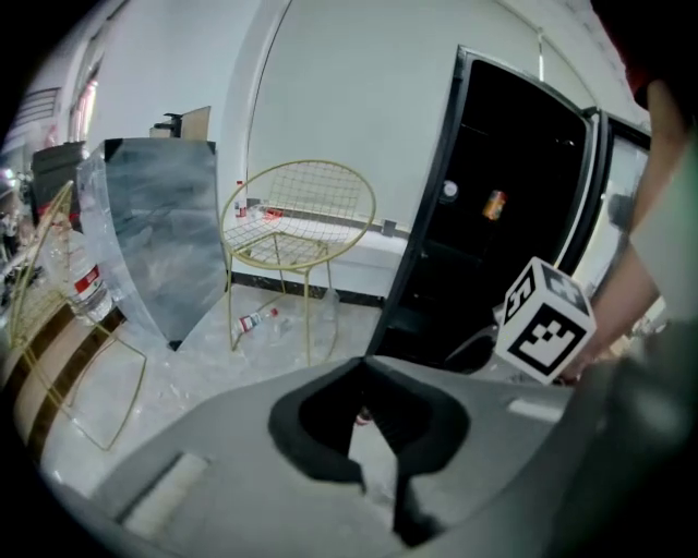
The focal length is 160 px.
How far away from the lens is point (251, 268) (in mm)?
845

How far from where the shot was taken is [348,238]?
81.9cm

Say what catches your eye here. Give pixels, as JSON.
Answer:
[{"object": "tall grey slab", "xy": [164, 241]}, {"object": "gold wire chair", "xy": [298, 218]}, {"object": "plain white wall", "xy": [360, 98]}]

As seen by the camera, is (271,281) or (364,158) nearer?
(364,158)

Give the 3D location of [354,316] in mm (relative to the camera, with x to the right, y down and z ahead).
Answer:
(-4, 211, 908)

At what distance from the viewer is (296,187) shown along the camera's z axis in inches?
31.66

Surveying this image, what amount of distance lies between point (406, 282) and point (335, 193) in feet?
2.223

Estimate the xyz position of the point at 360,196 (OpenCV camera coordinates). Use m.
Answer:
(0.025, -0.444, 0.832)

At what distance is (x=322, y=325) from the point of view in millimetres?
808

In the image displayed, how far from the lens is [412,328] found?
0.547 m

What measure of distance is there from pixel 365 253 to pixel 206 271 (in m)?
0.801

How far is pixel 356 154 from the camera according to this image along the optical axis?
0.714m

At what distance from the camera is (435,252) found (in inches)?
23.42

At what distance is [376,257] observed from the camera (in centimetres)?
80.7

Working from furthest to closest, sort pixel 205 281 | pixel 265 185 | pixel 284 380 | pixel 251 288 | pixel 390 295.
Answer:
pixel 251 288 > pixel 265 185 > pixel 205 281 > pixel 390 295 > pixel 284 380

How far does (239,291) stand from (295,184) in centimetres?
69.3

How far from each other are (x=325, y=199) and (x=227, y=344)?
865mm

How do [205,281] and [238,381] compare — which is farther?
[205,281]
